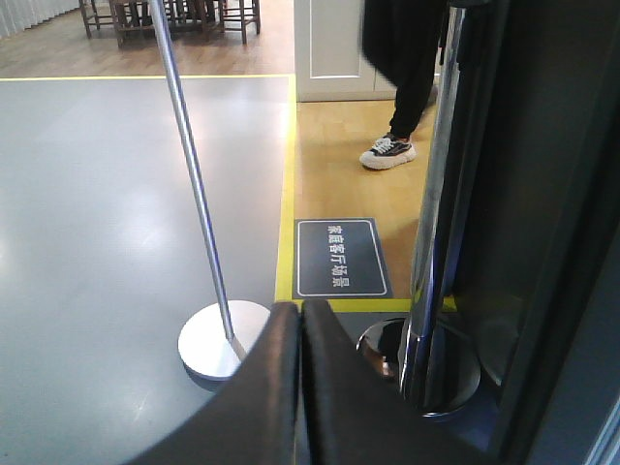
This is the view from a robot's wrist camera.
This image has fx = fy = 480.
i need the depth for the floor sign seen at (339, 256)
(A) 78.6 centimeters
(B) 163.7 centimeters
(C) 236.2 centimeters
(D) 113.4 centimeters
(B)
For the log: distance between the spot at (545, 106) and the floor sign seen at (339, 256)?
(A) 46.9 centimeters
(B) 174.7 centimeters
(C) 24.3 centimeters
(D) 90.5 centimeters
(D)
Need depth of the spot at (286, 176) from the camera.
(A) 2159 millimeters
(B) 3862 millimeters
(A)
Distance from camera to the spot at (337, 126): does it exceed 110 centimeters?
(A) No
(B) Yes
(B)
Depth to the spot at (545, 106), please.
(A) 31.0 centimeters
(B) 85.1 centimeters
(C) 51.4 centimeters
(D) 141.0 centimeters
(B)
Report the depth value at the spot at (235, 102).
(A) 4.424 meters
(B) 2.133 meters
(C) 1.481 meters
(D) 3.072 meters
(D)
